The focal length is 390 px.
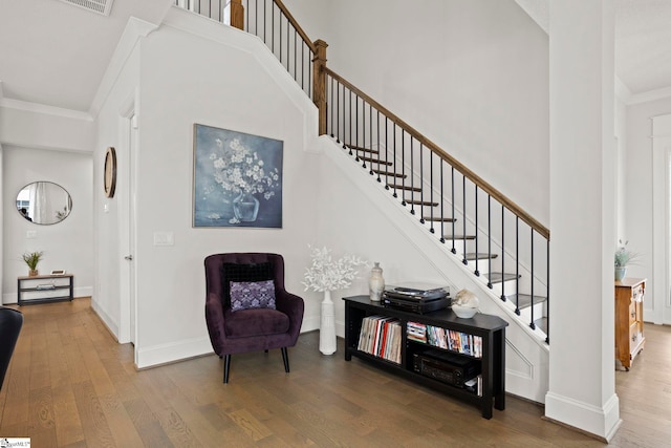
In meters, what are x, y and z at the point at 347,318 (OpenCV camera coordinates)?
(0.11, 0.86, 3.52)

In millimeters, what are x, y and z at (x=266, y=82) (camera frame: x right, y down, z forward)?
(-744, -1534, 4195)

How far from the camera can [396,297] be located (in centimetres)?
311

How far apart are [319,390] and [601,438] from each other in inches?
68.9

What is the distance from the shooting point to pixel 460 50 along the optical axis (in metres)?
4.46

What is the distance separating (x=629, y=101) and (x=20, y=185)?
8882 millimetres

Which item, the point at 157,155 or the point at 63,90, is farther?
the point at 63,90

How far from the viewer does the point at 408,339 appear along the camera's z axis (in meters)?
3.00

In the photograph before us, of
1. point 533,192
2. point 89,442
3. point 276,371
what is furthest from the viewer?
point 533,192

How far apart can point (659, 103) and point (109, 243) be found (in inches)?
275

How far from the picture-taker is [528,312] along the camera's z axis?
3.13 metres

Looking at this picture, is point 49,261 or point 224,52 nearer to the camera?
point 224,52

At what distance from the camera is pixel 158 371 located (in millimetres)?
3209

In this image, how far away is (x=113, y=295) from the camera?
4.39m

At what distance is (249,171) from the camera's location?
398 cm

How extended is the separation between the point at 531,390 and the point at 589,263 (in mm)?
999

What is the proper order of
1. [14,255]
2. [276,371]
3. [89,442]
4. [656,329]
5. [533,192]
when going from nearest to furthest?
1. [89,442]
2. [276,371]
3. [533,192]
4. [656,329]
5. [14,255]

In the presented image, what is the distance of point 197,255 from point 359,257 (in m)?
1.58

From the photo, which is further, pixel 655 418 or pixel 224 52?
pixel 224 52

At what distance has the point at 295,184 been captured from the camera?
441cm

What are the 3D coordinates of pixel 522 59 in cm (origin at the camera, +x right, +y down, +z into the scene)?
(190, -167, 393)

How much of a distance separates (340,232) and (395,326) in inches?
56.0

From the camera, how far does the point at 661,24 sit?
133 inches
